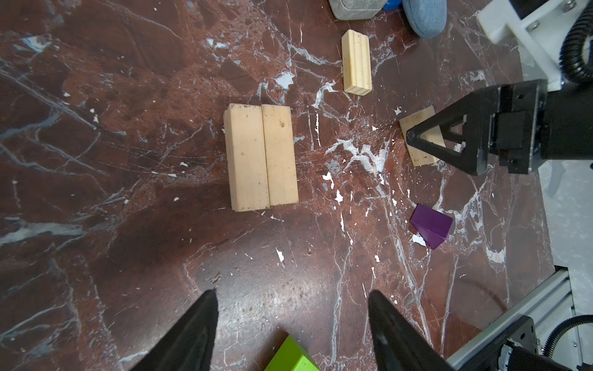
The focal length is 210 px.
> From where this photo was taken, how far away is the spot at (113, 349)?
approximately 0.138 m
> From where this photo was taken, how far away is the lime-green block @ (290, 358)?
approximately 0.167 m
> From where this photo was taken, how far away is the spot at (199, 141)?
approximately 0.170 m
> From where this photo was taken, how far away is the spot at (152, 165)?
approximately 0.156 m
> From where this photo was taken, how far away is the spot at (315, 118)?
approximately 0.219 m
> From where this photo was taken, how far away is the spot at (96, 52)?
approximately 0.147 m
